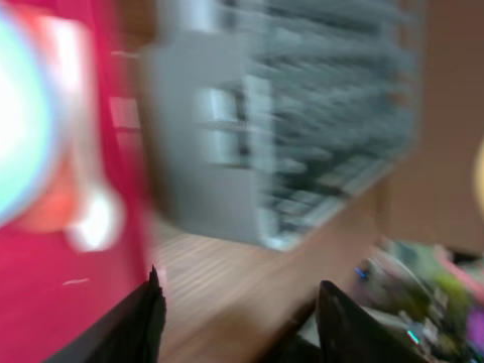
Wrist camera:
In the tool frame, the up-or-down offset from the tool line to the dishwasher rack at x=285, y=77 is 0.5 inches up.
Projected onto the approach axis, the distance from the fingertips to the dishwasher rack at x=285, y=77 comes to 13.6 inches.
The left/right displacement of the dishwasher rack at x=285, y=77 relative to the tool tip is 2.2 inches to the right.
